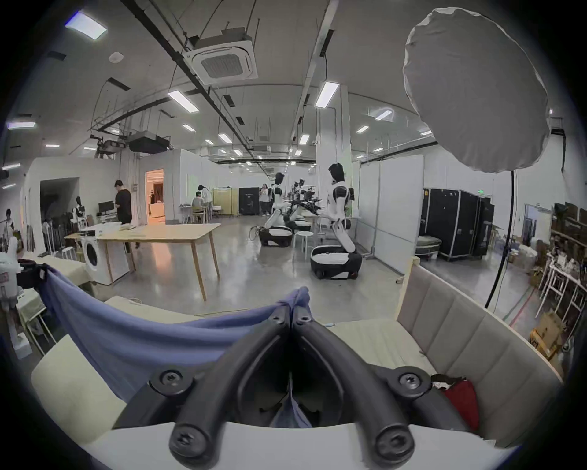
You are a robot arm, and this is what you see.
Tell me if the spot at pixel [155, 279] is beyond 100 centimetres from the camera. (yes/no)
yes

What's the distance to the spot at pixel [332, 198] from the camera position? No need to be exact. Don't use digits.
two hundred seventeen centimetres

Say whether the spot at pixel [142, 239] sits closer to the lens than the spot at pixel [223, 221] does. (yes/no)
yes

Of the spot at pixel [275, 134] and the spot at pixel [156, 290], which sits deeper in the scene?
the spot at pixel [275, 134]

the depth at the spot at pixel [182, 173]? No need to be exact. Don't use digits.
five hundred sixty centimetres

